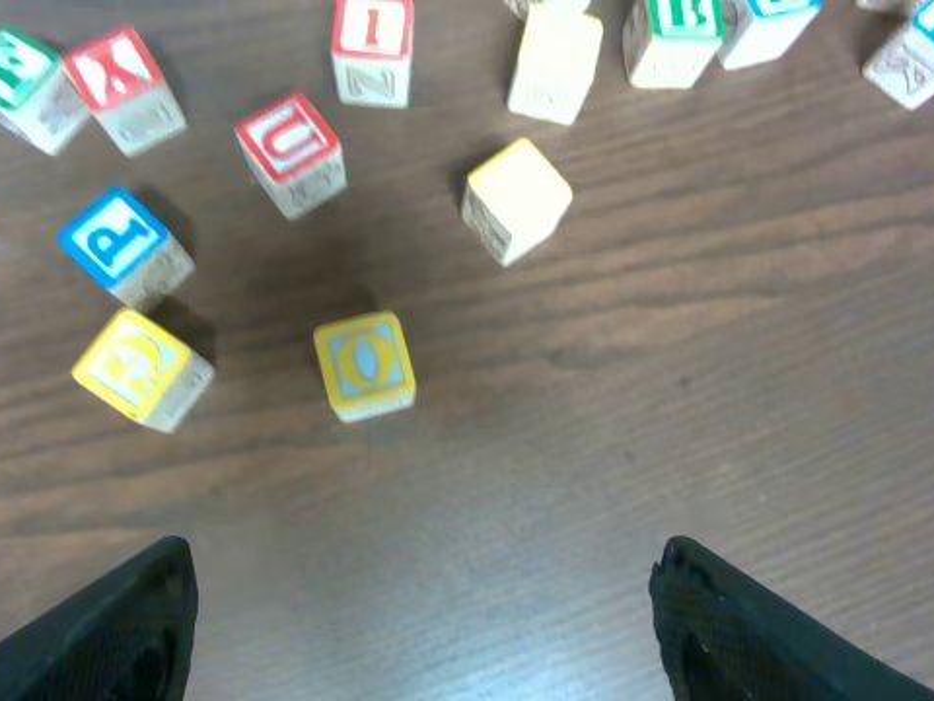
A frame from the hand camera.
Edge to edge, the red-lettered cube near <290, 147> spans 3 cm.
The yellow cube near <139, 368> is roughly 4 cm across.
